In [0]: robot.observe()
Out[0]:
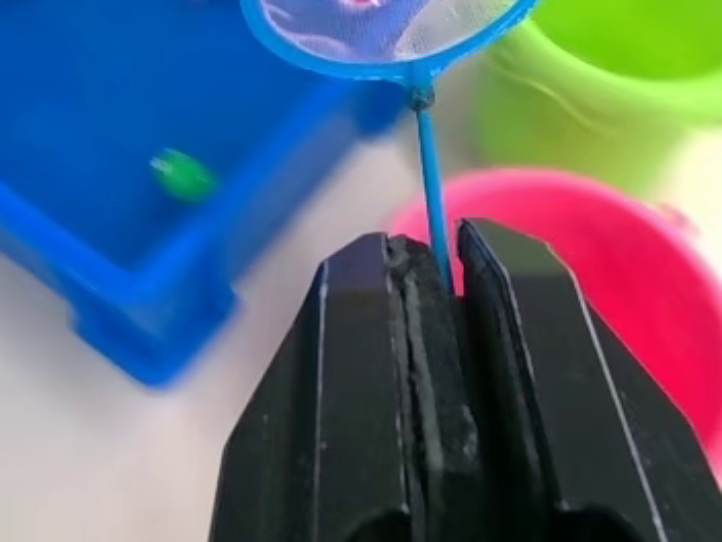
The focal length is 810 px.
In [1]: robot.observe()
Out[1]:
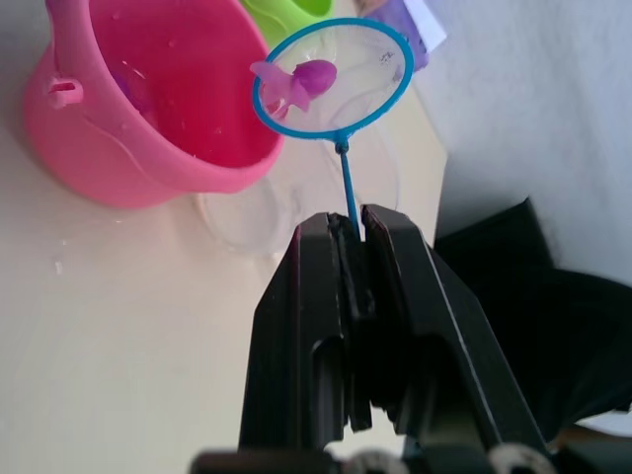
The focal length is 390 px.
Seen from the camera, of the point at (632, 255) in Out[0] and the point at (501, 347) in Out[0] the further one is the point at (632, 255) in Out[0].
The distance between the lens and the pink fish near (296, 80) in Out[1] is 7.6 inches.
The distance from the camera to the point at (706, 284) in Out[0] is 9.6 inches.
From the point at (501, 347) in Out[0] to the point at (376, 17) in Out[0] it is 4.7 inches.
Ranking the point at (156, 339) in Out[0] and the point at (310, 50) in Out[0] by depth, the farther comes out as the point at (156, 339) in Out[0].
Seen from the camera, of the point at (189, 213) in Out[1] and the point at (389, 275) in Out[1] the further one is the point at (189, 213) in Out[1].
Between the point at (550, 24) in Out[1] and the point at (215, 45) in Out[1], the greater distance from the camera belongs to the point at (550, 24) in Out[1].
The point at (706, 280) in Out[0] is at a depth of 9.6 inches.
